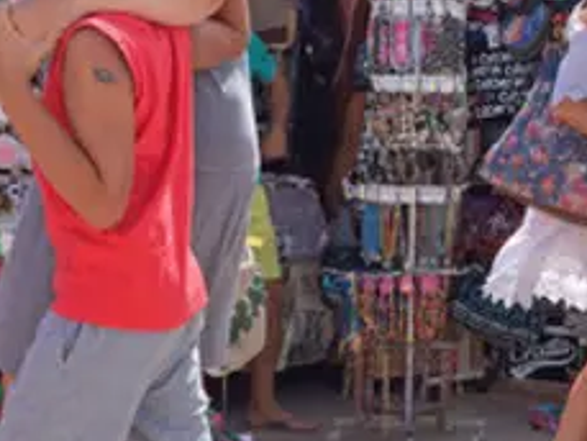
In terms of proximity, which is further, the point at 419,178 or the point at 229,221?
the point at 419,178

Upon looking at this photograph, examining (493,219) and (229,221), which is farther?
(493,219)

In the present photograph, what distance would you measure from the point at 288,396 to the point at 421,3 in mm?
2267

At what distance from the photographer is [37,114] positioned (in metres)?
2.30

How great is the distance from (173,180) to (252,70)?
3465mm

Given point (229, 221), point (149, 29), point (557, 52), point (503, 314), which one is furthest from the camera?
point (503, 314)

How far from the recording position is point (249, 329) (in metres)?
5.00

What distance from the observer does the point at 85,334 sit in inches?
95.8

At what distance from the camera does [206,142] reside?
2.85 meters

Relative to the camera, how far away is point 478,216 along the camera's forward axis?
6617 millimetres

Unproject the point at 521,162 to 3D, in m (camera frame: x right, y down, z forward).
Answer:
(0.67, -0.17, 3.92)

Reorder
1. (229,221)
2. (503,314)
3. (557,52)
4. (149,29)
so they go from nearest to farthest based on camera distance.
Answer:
(149,29) < (229,221) < (557,52) < (503,314)

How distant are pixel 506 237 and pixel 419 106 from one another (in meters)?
1.25

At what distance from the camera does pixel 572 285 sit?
4.16 m

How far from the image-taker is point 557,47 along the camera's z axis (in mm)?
5649

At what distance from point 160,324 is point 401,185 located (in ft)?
10.1

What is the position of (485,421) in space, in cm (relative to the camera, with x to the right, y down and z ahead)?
(86, 90, 598)

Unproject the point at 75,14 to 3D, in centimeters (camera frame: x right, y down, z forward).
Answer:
(-36, -34, 234)

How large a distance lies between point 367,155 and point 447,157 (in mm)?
323

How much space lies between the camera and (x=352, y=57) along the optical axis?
6.79 metres

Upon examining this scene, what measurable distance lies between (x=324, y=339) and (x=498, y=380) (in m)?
0.97

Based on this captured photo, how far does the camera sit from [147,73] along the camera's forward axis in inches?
94.0

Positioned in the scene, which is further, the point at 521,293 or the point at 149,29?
the point at 521,293
